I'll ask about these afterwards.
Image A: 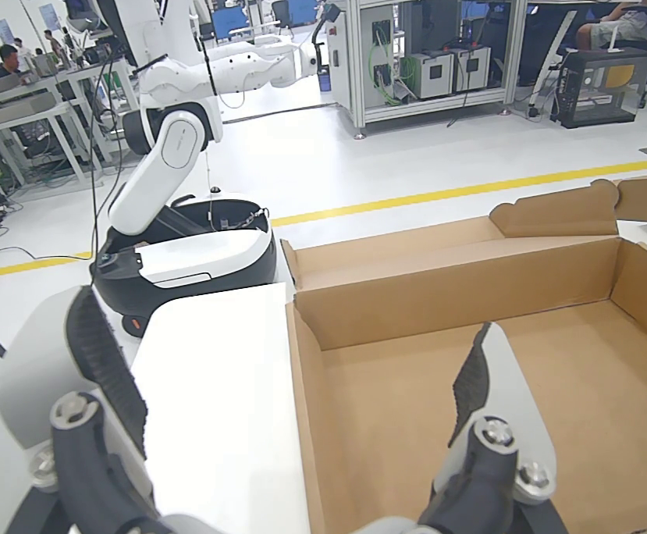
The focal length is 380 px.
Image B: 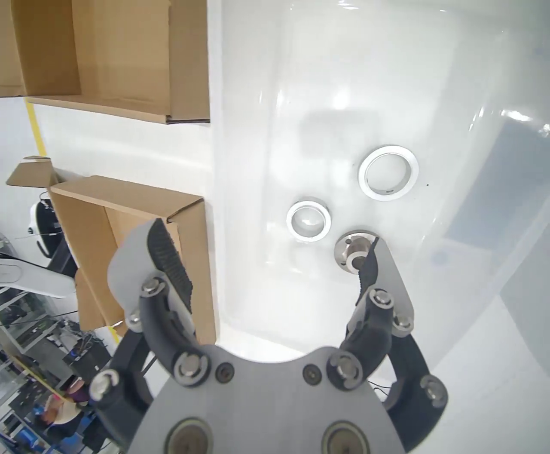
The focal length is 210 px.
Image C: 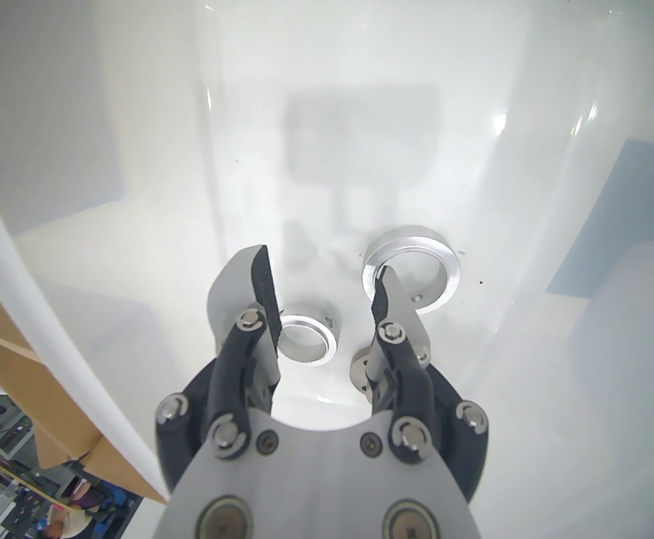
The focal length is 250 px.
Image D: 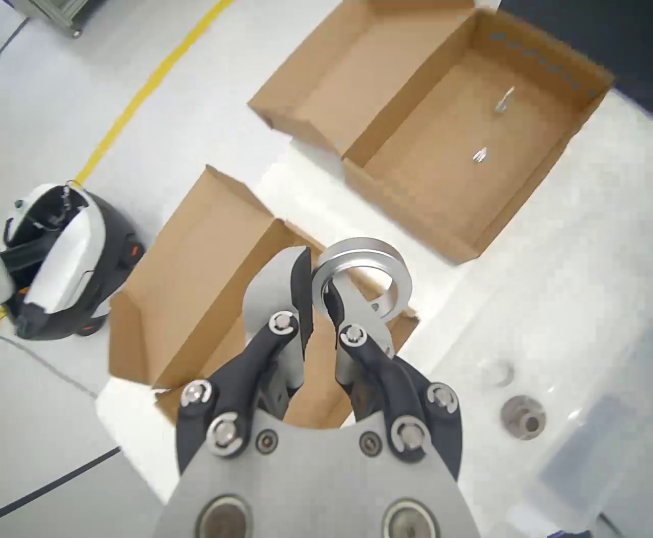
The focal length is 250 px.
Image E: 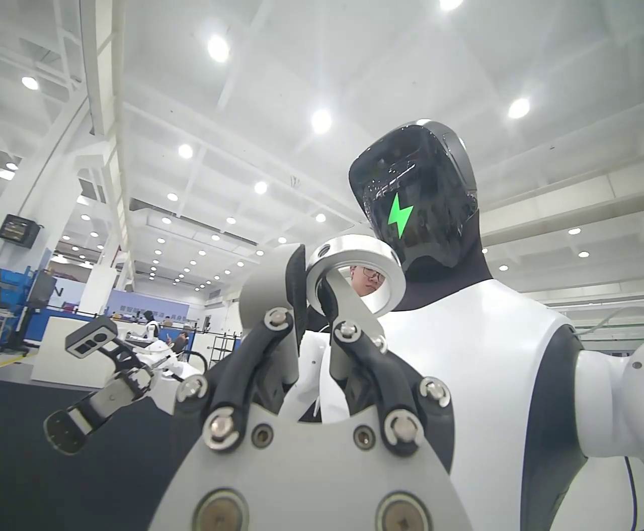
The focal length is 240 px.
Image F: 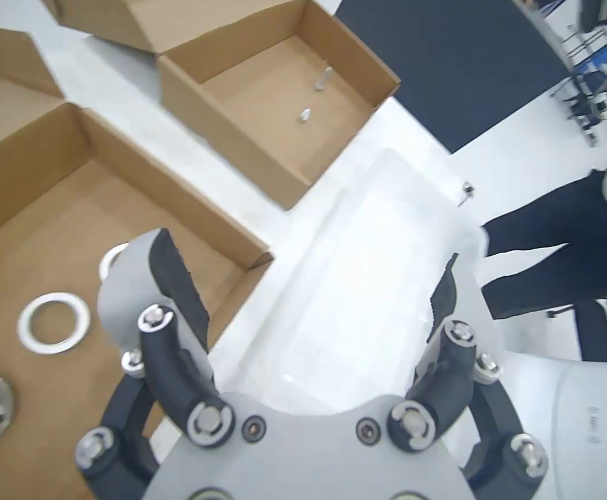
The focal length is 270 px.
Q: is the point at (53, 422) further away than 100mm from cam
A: Yes.
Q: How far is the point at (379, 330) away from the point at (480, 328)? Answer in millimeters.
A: Between the point at (379, 330) and the point at (480, 328), the distance is 290mm.
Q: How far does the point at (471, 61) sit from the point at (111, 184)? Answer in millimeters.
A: The Euclidean distance from the point at (111, 184) to the point at (471, 61) measures 1132mm.
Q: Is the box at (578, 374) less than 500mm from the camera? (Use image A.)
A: Yes.
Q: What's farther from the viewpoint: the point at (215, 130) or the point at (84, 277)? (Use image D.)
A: When the point at (215, 130) and the point at (84, 277) are compared by camera distance, the farther is the point at (215, 130).
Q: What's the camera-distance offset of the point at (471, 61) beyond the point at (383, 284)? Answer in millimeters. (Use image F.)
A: Behind the point at (383, 284), at a greater camera distance, sits the point at (471, 61), by 471mm.
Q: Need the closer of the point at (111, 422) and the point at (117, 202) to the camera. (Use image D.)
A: The point at (111, 422) and the point at (117, 202) differ in depth, and the closer of them is the point at (111, 422).
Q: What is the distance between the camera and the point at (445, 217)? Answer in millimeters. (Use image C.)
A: From where the picture was taken, the point at (445, 217) is about 124mm away.
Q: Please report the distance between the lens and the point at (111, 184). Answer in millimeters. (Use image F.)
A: In camera coordinates, the point at (111, 184) has a depth of 275mm.
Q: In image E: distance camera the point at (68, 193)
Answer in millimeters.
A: Relative to the camera, the point at (68, 193) sits at a depth of 4487mm.
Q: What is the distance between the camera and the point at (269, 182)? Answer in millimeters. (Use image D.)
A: The camera's distance to the point at (269, 182) comes out to 419mm.
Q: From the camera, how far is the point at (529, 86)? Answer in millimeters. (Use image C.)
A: Looking through the camera, the point at (529, 86) is about 91mm away.
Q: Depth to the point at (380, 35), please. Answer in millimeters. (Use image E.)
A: The distance between the lens and the point at (380, 35) is 3156mm.
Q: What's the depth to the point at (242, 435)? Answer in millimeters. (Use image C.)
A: The point at (242, 435) appears at a camera distance of 58mm.
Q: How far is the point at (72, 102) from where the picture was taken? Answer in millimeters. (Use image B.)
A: The range from the camera to the point at (72, 102) is 186mm.
